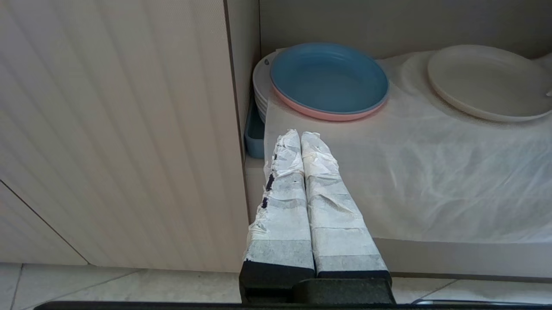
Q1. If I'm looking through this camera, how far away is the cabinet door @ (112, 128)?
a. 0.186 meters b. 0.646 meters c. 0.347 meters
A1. c

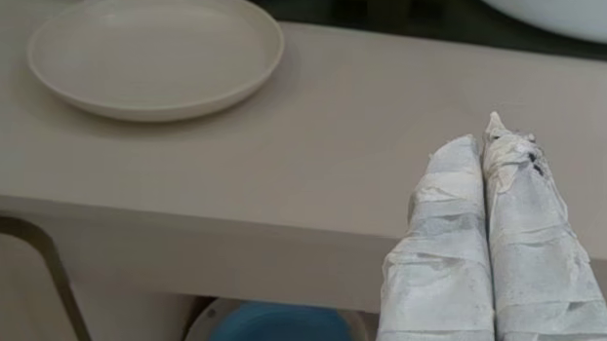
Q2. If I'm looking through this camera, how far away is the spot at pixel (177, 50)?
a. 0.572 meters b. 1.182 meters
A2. a

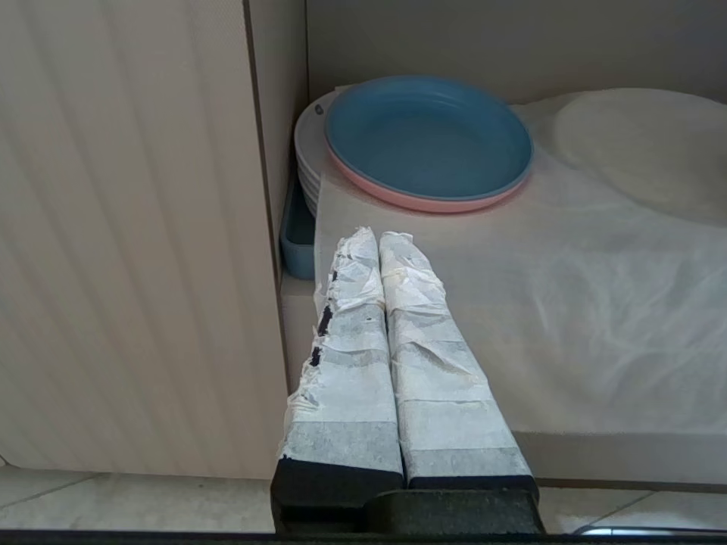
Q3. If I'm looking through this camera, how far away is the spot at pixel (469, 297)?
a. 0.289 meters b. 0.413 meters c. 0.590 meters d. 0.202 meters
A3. b

